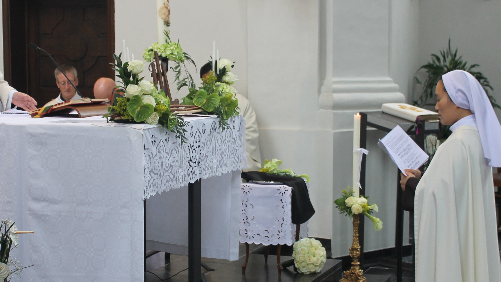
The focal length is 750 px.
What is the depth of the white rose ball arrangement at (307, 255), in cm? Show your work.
Edges: (307, 237), (307, 273)
Physical size ≈ 25.7 cm
Size in the image = 273 − 237 = 36 px
Distance from the camera = focal length × physical size ÷ size in the image = 750 × 25.7 ÷ 36 = 535.4 cm
